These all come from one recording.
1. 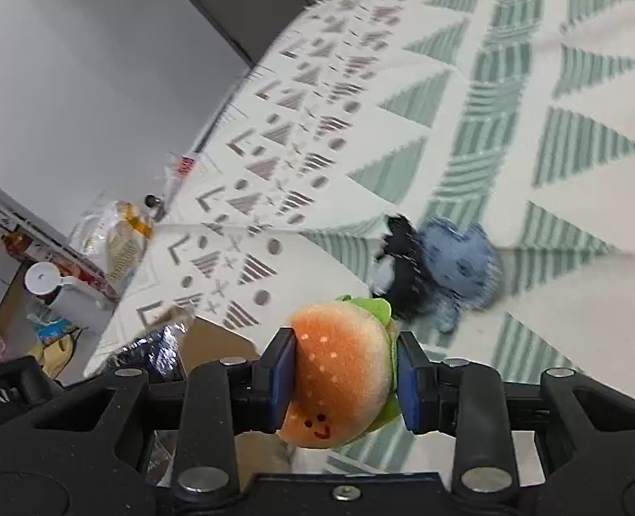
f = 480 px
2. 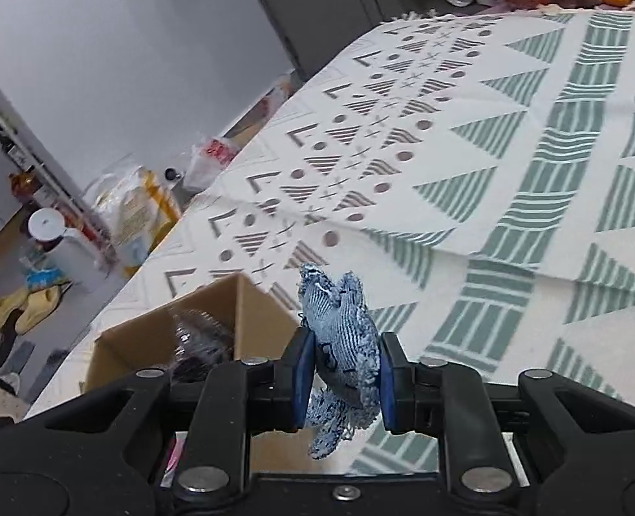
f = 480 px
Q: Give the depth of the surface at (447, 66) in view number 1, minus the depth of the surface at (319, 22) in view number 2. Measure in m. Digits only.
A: -1.075
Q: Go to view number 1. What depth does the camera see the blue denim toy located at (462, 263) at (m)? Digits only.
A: 0.268
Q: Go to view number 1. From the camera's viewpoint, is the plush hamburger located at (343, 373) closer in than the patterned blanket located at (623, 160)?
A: yes
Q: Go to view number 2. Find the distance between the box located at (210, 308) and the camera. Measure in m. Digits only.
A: 0.346
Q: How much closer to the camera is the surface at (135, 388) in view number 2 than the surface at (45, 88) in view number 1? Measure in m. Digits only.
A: 1.122
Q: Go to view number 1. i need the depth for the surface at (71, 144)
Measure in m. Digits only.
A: 1.299
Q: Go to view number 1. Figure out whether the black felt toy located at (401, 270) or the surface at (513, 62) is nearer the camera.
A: black felt toy located at (401, 270)
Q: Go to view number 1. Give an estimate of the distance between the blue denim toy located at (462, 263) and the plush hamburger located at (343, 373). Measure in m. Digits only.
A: 0.164
